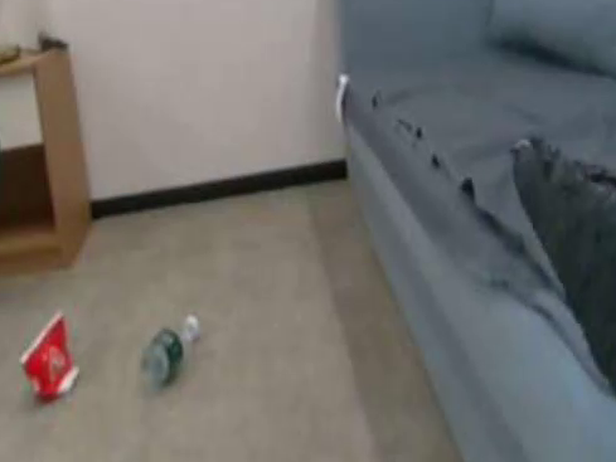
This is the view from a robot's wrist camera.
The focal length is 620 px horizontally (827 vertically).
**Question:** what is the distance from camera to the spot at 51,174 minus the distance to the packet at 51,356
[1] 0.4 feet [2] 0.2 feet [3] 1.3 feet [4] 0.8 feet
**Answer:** 3

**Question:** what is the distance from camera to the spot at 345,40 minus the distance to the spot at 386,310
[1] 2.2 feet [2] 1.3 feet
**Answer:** 2

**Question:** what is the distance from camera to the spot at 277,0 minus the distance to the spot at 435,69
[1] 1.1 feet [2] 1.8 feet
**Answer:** 1

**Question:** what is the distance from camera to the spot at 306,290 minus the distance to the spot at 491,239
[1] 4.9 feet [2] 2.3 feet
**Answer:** 2

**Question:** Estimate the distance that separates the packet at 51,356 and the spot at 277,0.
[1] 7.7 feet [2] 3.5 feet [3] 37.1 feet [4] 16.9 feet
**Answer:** 2

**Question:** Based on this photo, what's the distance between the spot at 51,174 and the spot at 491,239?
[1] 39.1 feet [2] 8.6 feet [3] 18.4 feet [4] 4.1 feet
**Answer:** 4

